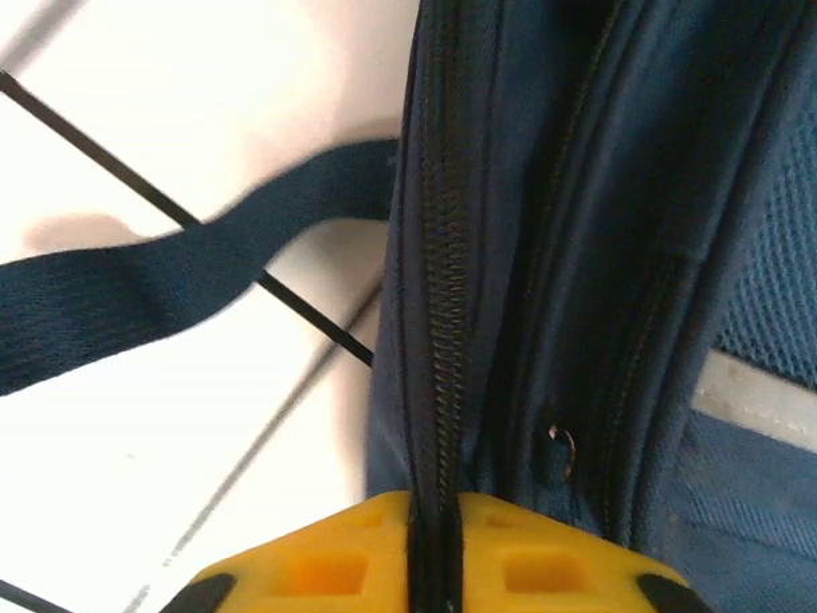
hand lined up w/ the zipper teeth at (436,268) to within 0.02 m?

No

hand lined up w/ the loose strap at (136,287) to within 0.05 m?

No

Tell me the along-axis distance from the gripper's tips to the loose strap at (136,287). Round it.

0.05 m

